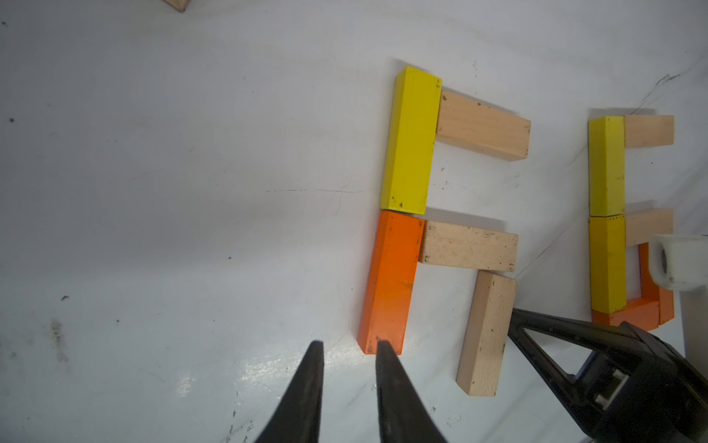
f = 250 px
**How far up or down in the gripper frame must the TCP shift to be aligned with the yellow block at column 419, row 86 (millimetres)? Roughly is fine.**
85 up

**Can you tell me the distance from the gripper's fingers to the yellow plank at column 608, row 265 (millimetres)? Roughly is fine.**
286

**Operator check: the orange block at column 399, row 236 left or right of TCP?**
right

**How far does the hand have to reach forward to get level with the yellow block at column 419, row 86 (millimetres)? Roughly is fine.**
120

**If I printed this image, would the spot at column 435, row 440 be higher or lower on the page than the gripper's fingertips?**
lower

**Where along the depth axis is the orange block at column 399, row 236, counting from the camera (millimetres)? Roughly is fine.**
165

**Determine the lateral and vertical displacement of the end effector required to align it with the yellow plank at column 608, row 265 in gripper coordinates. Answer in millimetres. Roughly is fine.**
248 right and 59 down

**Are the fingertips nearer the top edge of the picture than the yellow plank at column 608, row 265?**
no

